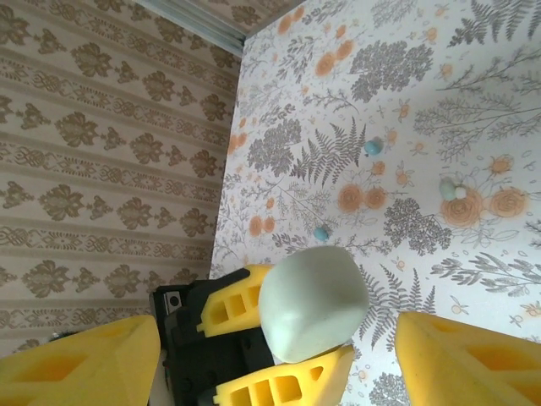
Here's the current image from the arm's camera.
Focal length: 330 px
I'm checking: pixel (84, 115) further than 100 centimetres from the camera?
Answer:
no
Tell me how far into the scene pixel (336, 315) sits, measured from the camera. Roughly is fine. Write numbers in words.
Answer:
twelve centimetres
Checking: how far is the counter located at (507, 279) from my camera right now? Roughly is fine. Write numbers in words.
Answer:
thirty centimetres
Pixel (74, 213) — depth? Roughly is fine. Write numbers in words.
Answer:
sixty-three centimetres
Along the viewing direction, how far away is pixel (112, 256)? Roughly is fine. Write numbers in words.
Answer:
sixty-seven centimetres
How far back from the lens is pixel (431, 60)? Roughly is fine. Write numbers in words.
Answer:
forty centimetres
